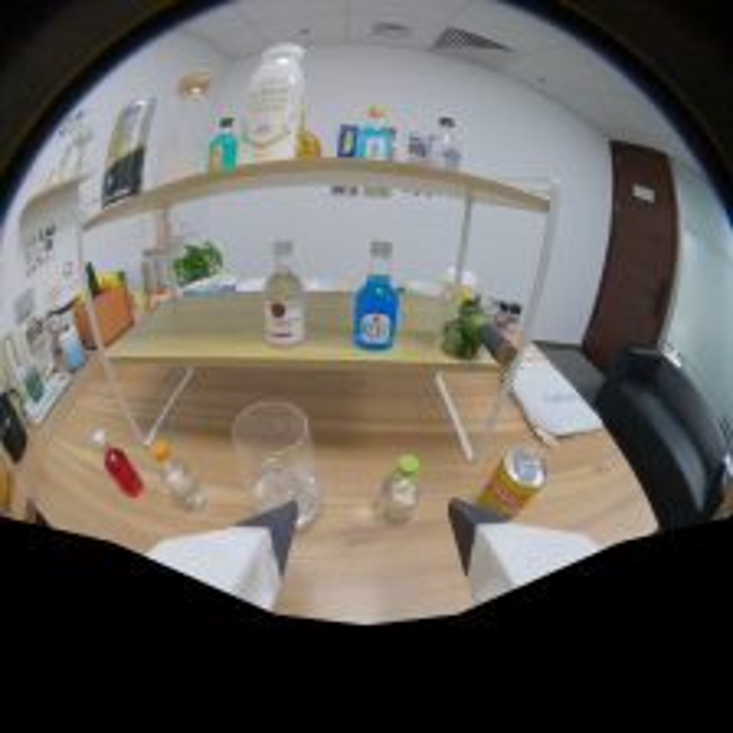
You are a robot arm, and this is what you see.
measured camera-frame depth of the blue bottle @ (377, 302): 24.4 centimetres.
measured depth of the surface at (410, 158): 155.3 centimetres.
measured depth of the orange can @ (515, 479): 22.4 centimetres.
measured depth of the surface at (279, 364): 25.5 centimetres.
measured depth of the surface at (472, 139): 143.9 centimetres.
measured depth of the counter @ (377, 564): 23.7 centimetres.
